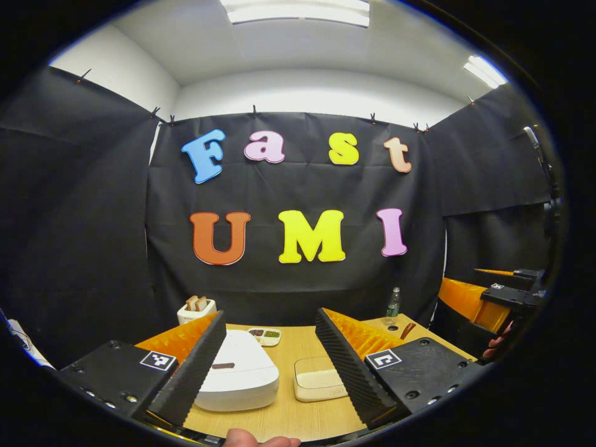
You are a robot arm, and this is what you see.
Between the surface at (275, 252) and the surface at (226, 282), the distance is 298 mm.
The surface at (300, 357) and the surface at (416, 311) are 743 mm apart.
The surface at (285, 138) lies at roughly 1009 mm from the camera.
